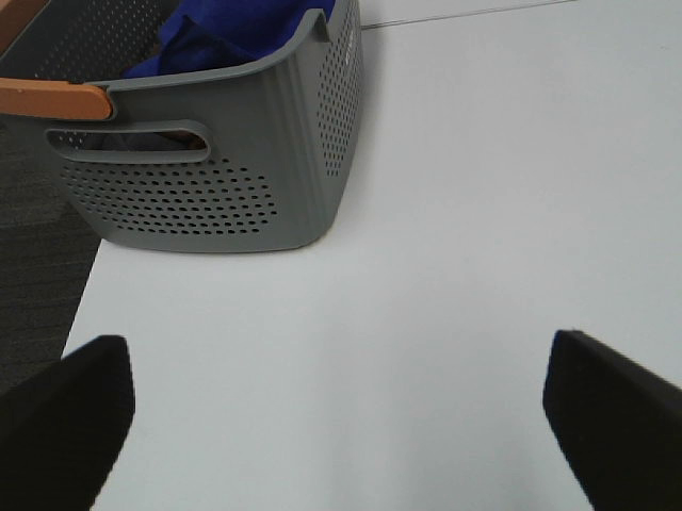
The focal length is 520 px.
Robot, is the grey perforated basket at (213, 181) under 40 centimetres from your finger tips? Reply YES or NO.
YES
